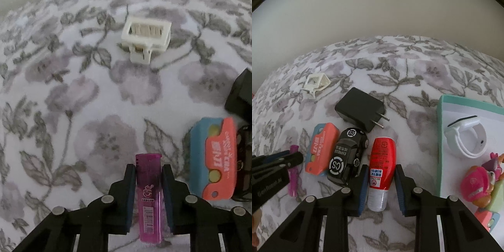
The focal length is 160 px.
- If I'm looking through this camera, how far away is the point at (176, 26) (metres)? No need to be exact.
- approx. 0.17 metres
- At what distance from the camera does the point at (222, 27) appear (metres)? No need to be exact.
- approx. 0.16 metres
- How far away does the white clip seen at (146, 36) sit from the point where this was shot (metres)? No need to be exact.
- approx. 0.16 metres
